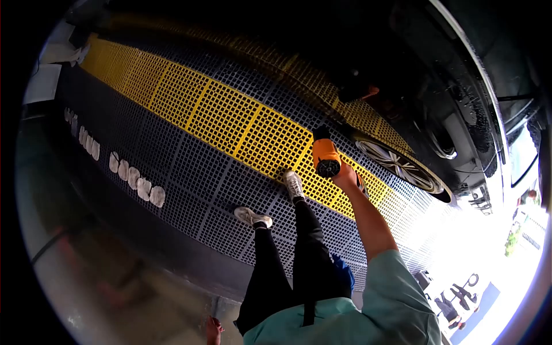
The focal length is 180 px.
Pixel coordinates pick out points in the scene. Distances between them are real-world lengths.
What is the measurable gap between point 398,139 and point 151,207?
1.781m

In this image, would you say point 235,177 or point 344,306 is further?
point 235,177

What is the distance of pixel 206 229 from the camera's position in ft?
4.221

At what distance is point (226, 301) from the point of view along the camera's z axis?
3.211ft

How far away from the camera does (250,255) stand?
54.61 inches

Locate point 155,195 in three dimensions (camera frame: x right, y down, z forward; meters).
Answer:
(-1.059, 0.214, 1.153)

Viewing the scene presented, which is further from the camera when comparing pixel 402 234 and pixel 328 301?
pixel 402 234

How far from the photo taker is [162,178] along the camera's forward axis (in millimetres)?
1147

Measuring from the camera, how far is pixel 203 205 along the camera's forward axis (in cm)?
122.8

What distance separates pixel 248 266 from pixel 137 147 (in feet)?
4.596

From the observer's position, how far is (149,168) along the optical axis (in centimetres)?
111.6

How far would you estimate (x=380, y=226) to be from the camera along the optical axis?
37.7 cm

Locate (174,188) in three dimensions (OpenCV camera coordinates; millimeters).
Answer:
(-862, 142, 1176)

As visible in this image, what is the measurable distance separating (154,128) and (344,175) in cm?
133.7

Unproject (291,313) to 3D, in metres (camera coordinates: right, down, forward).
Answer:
(0.020, 0.431, 0.396)

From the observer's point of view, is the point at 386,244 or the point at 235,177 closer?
the point at 386,244

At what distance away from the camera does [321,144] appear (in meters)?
0.597

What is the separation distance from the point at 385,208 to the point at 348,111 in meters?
1.194

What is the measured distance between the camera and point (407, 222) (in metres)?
1.584

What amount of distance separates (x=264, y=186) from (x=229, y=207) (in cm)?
31.8

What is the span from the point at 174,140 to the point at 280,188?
868 millimetres

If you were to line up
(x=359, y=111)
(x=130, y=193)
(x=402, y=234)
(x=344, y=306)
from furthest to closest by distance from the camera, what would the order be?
(x=402, y=234) → (x=130, y=193) → (x=359, y=111) → (x=344, y=306)

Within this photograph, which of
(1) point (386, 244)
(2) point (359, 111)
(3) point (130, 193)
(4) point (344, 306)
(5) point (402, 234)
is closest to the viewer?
(1) point (386, 244)
